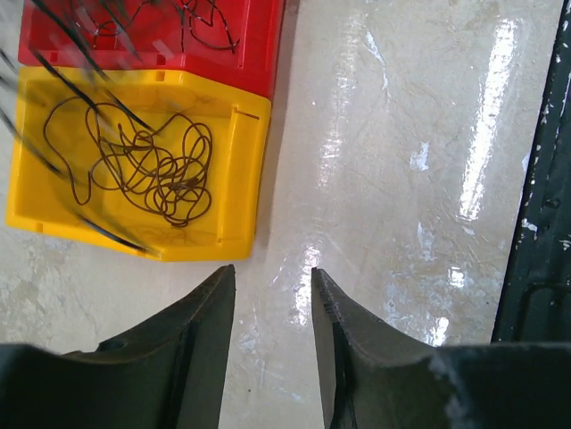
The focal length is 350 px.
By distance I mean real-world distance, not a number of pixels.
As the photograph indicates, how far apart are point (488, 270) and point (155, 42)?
32.9 centimetres

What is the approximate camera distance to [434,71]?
0.817ft

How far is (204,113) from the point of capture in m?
0.284

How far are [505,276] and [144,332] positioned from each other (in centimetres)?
24.2

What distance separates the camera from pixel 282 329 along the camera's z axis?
0.931 ft

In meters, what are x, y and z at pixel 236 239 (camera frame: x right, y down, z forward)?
(-0.039, 0.016, 0.253)

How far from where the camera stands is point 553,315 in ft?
0.743

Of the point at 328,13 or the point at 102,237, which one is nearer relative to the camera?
the point at 102,237

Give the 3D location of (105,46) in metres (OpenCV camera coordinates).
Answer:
(-0.165, -0.152, 0.307)

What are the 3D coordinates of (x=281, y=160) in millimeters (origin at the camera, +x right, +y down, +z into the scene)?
(-8, -46, 281)

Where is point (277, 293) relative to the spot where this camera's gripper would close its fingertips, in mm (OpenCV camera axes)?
(-3, 38, 136)

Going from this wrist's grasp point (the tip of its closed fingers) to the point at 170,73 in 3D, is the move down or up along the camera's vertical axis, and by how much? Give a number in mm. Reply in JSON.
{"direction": "up", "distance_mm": 115}

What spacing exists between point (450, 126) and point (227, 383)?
27.3 centimetres

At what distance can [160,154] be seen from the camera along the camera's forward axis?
0.304 meters

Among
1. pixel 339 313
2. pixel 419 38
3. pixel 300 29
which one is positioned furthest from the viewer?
pixel 300 29

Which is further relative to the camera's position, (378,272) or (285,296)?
(285,296)

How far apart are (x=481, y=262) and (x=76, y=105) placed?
1.097 ft

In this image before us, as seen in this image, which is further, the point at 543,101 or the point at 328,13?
the point at 328,13

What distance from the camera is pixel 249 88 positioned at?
24.2cm

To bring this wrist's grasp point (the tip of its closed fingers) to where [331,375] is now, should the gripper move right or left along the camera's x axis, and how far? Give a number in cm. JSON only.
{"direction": "right", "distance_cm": 1.8}

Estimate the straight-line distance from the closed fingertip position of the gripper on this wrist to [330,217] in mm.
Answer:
131

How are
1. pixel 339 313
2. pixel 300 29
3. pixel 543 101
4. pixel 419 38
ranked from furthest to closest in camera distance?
pixel 300 29 > pixel 419 38 > pixel 543 101 > pixel 339 313

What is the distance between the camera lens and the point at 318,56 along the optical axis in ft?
0.890

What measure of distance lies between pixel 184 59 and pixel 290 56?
0.312 ft

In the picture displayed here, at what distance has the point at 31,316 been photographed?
0.357 m

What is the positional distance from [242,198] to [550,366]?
230 millimetres

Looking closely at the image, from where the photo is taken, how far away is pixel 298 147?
0.277 m
